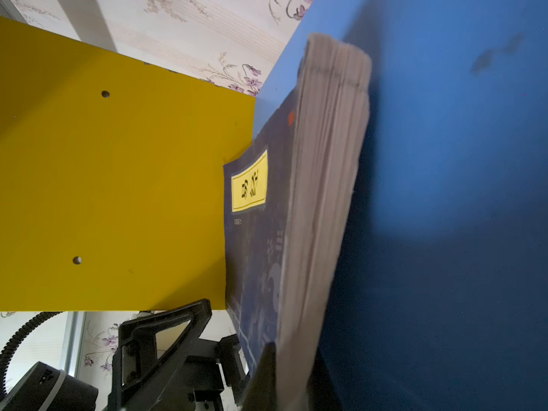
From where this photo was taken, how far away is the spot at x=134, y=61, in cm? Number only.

23.2

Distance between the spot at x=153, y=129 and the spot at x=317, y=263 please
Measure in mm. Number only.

216

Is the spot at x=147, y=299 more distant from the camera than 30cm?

No

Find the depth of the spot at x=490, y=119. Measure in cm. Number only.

5.3

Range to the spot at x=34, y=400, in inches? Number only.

8.6

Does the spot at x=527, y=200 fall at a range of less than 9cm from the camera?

Yes

